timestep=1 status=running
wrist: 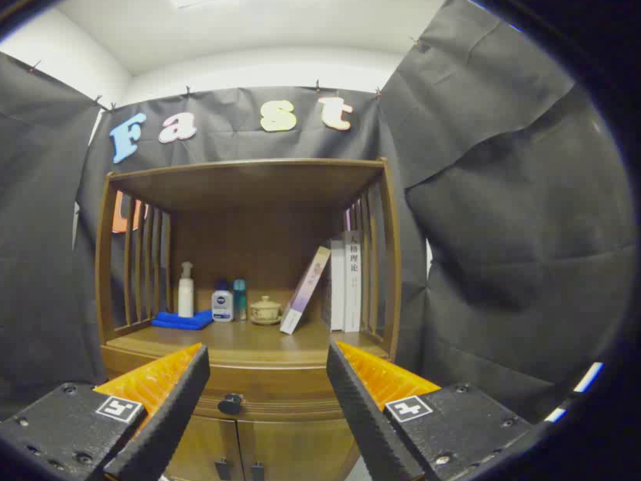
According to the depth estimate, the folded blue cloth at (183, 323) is fifty-two centimetres from the camera.
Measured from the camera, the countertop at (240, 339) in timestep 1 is forty-nine centimetres away.
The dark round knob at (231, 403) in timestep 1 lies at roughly twenty-nine centimetres from the camera.
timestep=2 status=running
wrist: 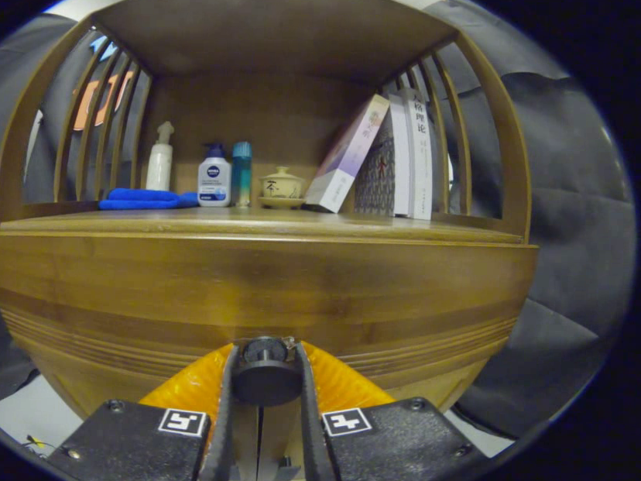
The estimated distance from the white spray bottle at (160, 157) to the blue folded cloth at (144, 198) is fourteen centimetres.
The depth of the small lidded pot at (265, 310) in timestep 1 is sixty-two centimetres.
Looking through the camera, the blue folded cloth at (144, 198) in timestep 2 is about twenty-nine centimetres away.
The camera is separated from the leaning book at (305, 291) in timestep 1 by fifty-six centimetres.
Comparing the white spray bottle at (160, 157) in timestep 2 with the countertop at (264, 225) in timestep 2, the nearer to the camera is the countertop.
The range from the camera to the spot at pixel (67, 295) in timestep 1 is sixty-eight centimetres.
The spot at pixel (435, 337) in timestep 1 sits eighty-eight centimetres from the camera.
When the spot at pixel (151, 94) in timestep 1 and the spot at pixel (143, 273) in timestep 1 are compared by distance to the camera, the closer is the spot at pixel (143, 273) in timestep 1.
